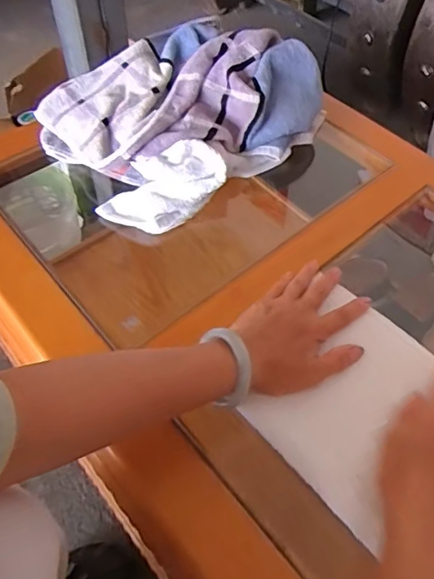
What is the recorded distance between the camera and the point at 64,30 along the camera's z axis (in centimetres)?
79.4

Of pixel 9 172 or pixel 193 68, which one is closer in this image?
pixel 193 68

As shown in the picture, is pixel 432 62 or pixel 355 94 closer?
pixel 432 62

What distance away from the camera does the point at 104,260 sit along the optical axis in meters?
1.019

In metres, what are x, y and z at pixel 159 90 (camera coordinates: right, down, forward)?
(-0.075, -0.262, 0.669)

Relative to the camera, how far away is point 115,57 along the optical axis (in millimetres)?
720

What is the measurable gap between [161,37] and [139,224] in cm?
31.9

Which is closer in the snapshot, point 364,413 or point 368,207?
point 364,413

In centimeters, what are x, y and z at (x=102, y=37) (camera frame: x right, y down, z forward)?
(-17.6, -38.9, 78.5)

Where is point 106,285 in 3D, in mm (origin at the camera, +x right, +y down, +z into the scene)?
(-204, -15, 1024)

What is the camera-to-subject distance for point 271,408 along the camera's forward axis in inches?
19.33

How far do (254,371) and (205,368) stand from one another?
0.174 feet

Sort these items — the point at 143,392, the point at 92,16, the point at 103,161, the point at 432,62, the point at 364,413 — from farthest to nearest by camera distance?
the point at 432,62
the point at 92,16
the point at 103,161
the point at 364,413
the point at 143,392

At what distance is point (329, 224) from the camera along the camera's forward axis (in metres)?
0.660

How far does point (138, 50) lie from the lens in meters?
0.716

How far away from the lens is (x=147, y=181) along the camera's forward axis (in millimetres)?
675

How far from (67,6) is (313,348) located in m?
0.624

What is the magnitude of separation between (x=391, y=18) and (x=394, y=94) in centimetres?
21.3

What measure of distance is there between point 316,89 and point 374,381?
1.319 feet

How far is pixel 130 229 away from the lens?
0.645 m

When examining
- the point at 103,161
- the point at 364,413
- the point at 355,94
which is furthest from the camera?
the point at 355,94

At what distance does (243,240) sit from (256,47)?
41.2cm

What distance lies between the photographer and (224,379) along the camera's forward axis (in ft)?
1.479
